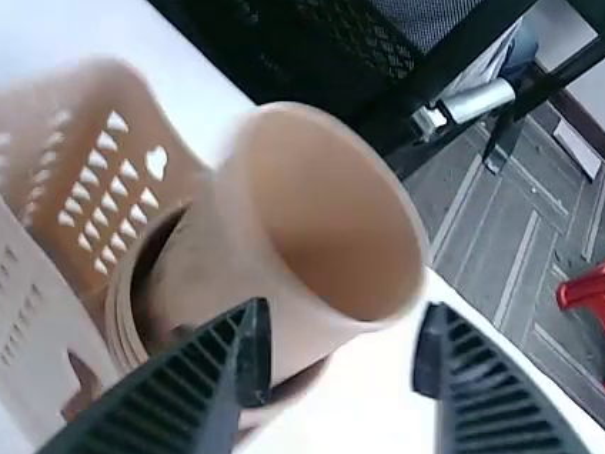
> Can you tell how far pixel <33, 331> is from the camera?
Pixel <33, 331> sits about 261 millimeters away.
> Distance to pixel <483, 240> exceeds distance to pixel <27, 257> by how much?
1264 millimeters farther.
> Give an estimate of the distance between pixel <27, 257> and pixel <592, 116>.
The distance is about 1842 millimeters.
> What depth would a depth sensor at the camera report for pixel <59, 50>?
Its depth is about 437 millimeters.
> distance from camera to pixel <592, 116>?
That's 1793 millimeters.
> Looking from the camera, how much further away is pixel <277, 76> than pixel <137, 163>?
Just about 529 millimeters.
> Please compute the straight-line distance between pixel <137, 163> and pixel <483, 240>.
1303 millimeters
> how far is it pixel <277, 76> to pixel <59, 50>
It comes to 405 millimeters.
